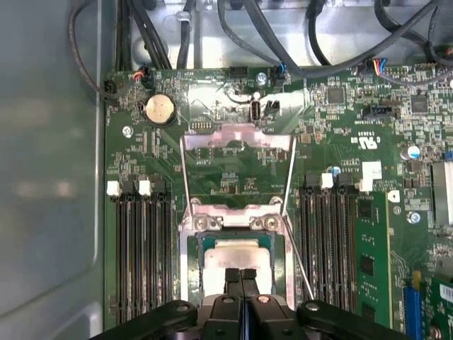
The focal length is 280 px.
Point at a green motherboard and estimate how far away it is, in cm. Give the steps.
Pixel: (225, 157)
Opposite edges: (105, 198), (441, 204)
Span in the image = √((441 − 105)² + (204 − 198)²) = 336 px
True span ≈ 22.5 cm
Distance from the camera = focal length × true span ÷ span in the image = 280 × 22.5 ÷ 336 = 18.8 cm
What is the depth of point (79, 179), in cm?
16.7
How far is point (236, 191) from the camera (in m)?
0.19
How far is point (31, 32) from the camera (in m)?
0.12
